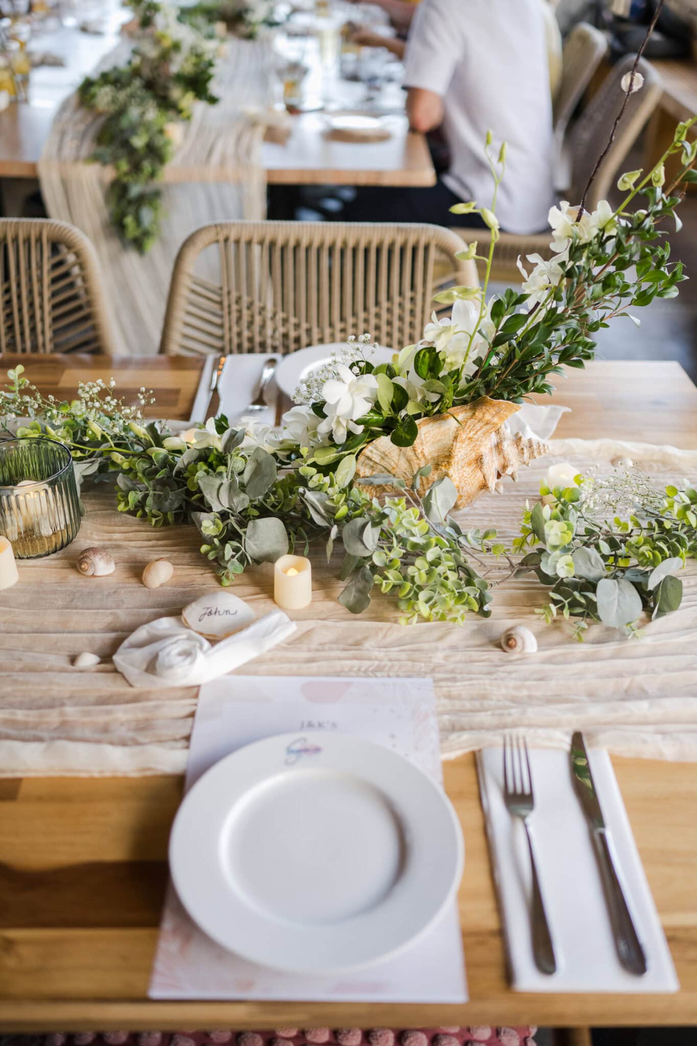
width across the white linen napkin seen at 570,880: 12cm.
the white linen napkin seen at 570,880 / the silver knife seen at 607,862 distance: 4cm.
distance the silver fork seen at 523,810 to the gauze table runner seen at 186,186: 222cm.
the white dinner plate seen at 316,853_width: 24cm.
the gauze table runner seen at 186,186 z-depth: 300cm.
